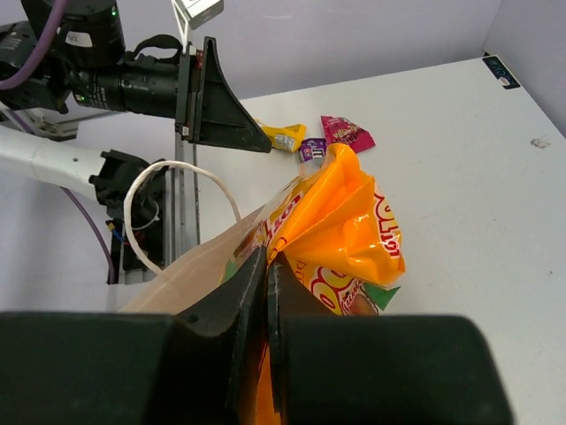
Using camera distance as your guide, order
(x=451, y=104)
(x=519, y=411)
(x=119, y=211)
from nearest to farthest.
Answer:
(x=519, y=411) < (x=119, y=211) < (x=451, y=104)

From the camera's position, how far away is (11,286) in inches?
23.33

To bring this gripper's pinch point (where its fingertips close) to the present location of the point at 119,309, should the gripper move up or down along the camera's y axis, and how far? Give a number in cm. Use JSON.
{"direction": "down", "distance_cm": 12.9}

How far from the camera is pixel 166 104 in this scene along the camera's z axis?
35.5 cm

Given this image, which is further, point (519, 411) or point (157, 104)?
point (519, 411)

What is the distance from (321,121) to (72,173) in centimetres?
46.3

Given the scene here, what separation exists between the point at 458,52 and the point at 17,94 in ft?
2.866

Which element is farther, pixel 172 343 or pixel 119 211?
pixel 119 211

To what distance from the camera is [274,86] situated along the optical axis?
814 millimetres

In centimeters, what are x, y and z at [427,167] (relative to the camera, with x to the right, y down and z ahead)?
(26.7, -9.2, 63.9)

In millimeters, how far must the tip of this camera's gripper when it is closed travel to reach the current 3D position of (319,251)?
22

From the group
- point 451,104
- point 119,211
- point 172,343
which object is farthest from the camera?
point 451,104

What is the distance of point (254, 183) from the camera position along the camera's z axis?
65.4 centimetres

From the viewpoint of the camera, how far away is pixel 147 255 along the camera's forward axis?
22.84 inches

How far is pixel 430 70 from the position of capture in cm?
77.8

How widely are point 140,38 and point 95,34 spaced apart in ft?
1.409

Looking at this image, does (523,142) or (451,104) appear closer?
(523,142)

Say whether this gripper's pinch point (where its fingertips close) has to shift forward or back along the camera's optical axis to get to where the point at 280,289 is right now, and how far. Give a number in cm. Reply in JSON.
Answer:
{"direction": "back", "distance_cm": 5.3}

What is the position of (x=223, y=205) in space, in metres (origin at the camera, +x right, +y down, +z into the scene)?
(-0.109, -0.022, 0.633)

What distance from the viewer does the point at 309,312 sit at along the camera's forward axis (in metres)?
0.080

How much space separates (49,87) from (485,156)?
0.680m

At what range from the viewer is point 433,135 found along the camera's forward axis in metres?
0.677

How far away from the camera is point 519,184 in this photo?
1.976 feet

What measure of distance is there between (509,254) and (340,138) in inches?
13.65

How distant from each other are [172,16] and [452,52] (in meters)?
0.631

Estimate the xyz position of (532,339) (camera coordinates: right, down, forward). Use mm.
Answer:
(344, 168, 472)

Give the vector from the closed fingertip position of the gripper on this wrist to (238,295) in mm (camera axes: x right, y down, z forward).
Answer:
(-6, 4, -58)
